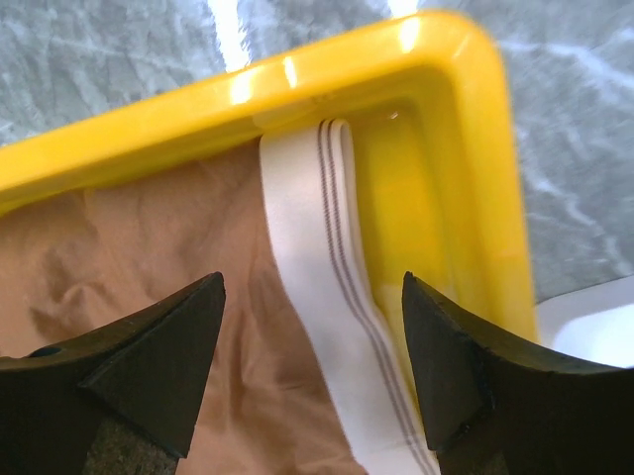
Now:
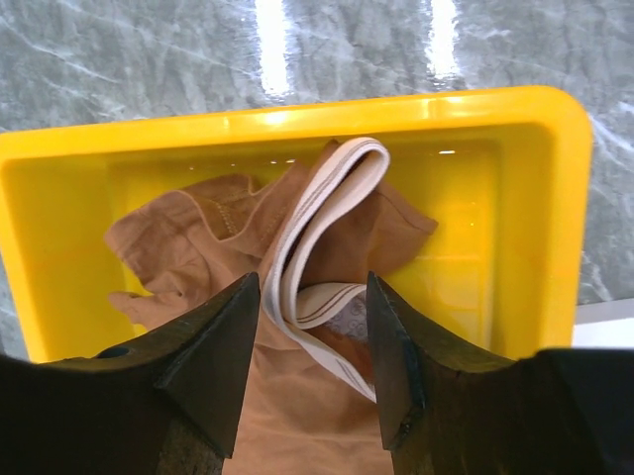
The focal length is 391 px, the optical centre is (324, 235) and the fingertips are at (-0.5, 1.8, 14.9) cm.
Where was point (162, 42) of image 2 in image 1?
[40, 34]
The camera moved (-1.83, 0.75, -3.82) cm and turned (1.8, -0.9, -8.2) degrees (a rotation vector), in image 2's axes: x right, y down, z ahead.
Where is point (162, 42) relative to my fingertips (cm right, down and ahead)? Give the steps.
Same point in image 1: (40, 34)
Lens distortion: small
Without the rotation = (40, 34) rotated by (-1.8, 0.9, 8.2) degrees = (84, 15)
Shift in x = 84 − 162 = -78 px
Pixels from centre = 84 − 324 = -240 px
Depth = (focal length × move right − pixels from centre × move ahead) / shift = (391 × (-1.83) − (-240) × (-3.82)) / (-78) = (-715.53 − 916.8) / (-78) = -1632.33 / (-78) = 20.9 cm
Right of the camera ≈ -8.8 cm
Down from the camera ≈ -10.5 cm
Offset = (right, down, depth) − fingertips = (-8.8, -10.5, 20.9) − (-0.5, 1.8, 14.9) = (-8.3, -12.3, 6.0) cm
If I closed now, would that point be between the fingertips? no
